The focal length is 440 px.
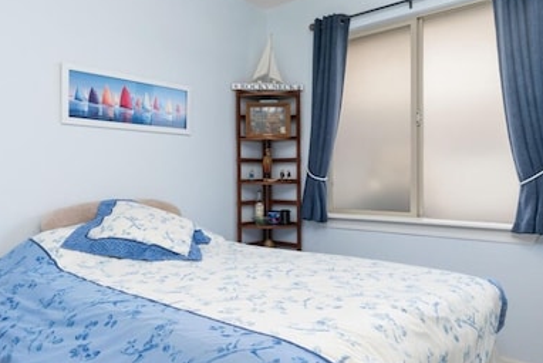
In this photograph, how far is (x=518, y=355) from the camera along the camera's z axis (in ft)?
8.99

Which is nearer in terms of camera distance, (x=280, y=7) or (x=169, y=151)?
(x=169, y=151)

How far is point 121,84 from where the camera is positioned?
290 centimetres

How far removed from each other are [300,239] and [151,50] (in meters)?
1.91

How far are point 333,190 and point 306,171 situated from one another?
0.28m

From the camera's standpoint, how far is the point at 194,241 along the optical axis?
2654mm

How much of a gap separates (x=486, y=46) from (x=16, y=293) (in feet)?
10.1

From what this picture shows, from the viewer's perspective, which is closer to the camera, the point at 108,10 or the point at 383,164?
the point at 108,10

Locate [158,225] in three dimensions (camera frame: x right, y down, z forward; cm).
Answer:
(-65, 26, 244)

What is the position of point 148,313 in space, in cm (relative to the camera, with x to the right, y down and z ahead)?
(-39, 42, 132)

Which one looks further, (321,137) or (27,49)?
(321,137)

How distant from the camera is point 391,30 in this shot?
3.46 metres

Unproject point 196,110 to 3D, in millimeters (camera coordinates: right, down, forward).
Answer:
(-590, -545, 3421)

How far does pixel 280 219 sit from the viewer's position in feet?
12.3

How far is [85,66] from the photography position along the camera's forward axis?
8.92 ft

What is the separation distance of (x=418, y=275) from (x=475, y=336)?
37 cm

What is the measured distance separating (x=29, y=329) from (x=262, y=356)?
976mm

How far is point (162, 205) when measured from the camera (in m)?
3.03

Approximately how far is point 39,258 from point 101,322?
3.01ft

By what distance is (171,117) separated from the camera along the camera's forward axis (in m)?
3.21

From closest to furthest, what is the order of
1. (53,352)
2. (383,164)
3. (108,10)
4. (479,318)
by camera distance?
(53,352) → (479,318) → (108,10) → (383,164)

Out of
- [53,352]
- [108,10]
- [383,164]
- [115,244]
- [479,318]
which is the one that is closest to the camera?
[53,352]

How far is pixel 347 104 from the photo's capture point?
12.1 ft
